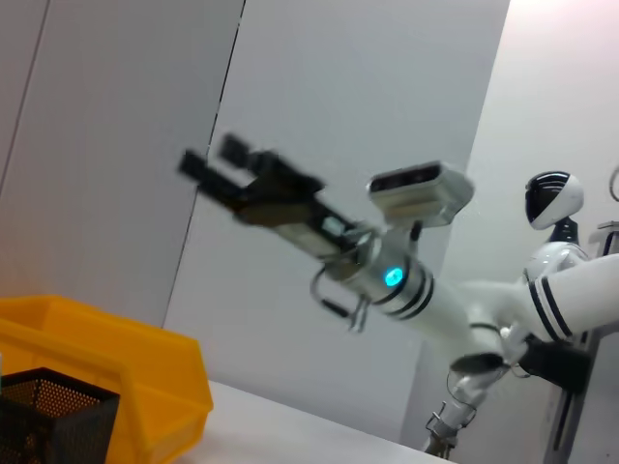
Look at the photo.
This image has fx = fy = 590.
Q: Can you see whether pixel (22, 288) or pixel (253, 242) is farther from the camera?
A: pixel (253, 242)
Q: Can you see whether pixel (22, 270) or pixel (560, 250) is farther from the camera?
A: pixel (560, 250)
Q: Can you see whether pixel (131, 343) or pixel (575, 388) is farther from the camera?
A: pixel (575, 388)
